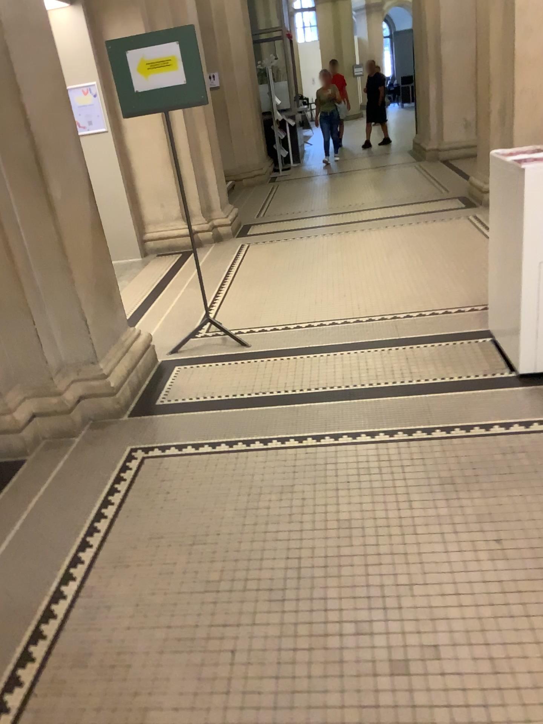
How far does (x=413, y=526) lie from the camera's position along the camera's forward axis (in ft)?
6.74

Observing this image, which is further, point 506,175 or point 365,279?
point 365,279

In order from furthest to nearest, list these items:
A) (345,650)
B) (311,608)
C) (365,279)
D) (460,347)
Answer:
(365,279), (460,347), (311,608), (345,650)

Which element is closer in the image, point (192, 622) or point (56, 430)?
point (192, 622)

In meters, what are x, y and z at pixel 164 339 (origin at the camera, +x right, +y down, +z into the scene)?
(-0.72, -0.10, 4.08)

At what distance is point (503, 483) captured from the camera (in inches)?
85.7

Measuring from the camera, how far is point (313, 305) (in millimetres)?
4234

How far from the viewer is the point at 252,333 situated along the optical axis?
393 cm

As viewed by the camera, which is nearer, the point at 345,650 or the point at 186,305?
the point at 345,650

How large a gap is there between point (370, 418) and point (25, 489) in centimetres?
156

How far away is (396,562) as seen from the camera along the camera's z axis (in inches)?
75.2

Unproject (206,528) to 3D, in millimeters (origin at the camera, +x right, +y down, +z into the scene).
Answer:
(-236, 646, 2219)

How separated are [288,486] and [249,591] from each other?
0.55 m

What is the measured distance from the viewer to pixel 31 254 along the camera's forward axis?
281 centimetres

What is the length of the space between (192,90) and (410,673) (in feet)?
9.90

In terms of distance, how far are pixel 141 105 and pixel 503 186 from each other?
202 centimetres

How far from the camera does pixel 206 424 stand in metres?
2.95

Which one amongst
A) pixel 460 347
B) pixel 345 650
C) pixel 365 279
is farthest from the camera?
pixel 365 279

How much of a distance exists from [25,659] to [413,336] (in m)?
2.53

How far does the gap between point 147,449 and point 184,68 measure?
2.08 metres

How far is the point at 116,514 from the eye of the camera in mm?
2379

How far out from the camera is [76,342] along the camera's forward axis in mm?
3070

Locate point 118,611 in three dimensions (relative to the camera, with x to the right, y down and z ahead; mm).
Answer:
(-483, 819, 1913)
